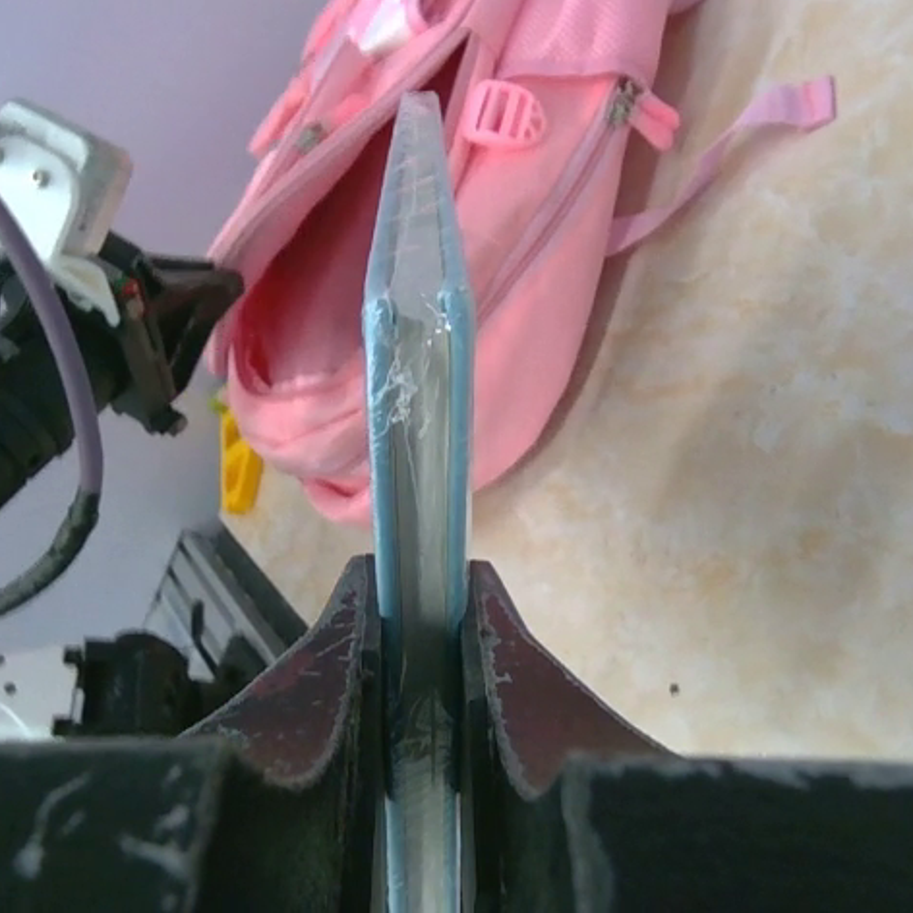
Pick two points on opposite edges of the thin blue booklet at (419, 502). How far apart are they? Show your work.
Physical span ≈ 1.2 cm
Edge pixels: (371, 503), (468, 501)
Span in the image = √((468 − 371)² + (503 − 501)²) = 97 px
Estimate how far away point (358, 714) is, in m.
0.081
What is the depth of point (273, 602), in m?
0.707
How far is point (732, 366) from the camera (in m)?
0.399
